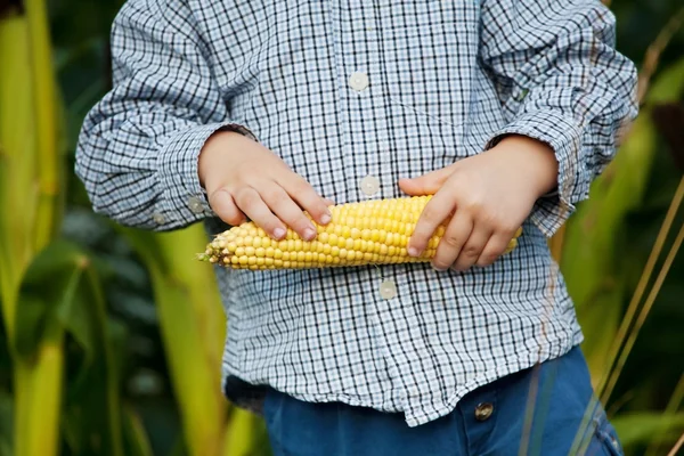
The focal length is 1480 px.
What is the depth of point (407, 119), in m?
0.91
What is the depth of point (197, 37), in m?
0.95
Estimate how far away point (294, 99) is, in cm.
92.0
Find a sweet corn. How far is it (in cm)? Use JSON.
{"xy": [333, 239], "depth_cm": 84.9}
